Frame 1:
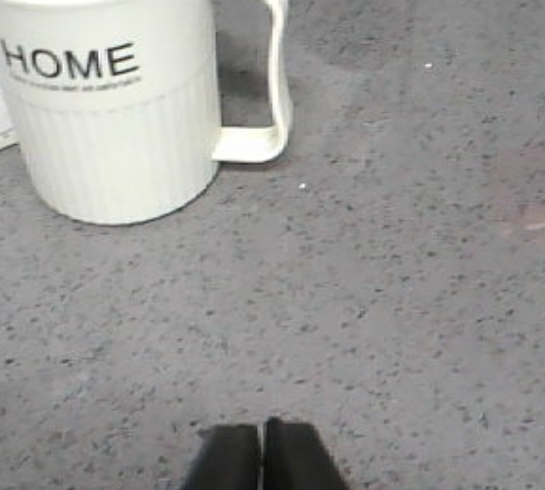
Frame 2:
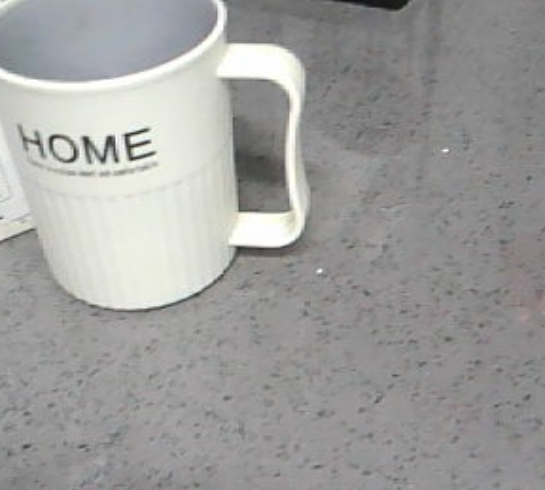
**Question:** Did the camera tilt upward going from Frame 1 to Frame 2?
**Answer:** Yes

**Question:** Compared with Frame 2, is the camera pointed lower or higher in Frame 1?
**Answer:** Lower

